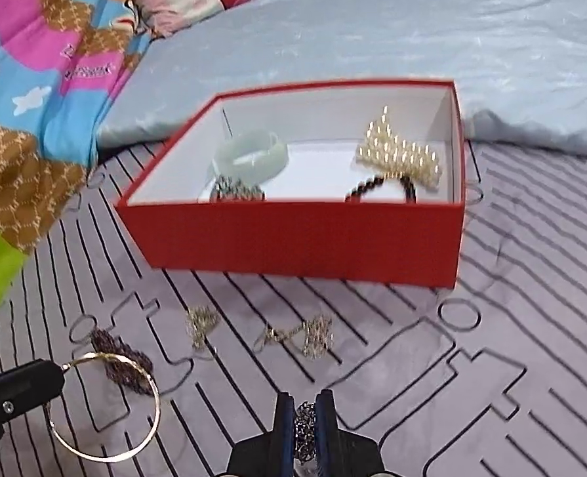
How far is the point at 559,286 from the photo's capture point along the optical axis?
21.6 centimetres

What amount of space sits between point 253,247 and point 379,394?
0.390ft

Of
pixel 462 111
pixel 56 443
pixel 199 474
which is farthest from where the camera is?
pixel 462 111

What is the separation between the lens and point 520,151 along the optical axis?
1.068 feet

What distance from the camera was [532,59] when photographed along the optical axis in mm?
419

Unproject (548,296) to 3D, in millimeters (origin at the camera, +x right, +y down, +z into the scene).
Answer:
(156, 30, 213)

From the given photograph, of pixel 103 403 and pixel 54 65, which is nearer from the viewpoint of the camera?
pixel 103 403

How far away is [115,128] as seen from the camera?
0.478m

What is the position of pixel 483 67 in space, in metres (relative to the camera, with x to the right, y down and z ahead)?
(0.210, -0.203, 0.401)

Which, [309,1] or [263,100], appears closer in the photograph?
[263,100]

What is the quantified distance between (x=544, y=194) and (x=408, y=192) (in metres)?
0.112

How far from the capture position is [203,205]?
24.2 cm

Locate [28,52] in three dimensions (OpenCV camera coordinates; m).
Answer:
(-0.443, -0.337, 0.531)

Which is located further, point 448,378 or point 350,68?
point 350,68

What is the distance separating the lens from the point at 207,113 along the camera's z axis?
37.7cm

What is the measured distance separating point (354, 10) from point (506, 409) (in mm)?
722

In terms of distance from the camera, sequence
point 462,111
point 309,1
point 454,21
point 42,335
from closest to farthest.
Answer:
1. point 42,335
2. point 462,111
3. point 454,21
4. point 309,1

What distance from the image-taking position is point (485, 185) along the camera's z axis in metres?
0.299

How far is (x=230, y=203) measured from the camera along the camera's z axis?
23.4 cm

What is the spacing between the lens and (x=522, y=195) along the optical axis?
0.283 metres

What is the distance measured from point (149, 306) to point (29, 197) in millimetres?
335

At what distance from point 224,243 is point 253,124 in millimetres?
183

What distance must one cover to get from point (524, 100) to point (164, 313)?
14.57 inches
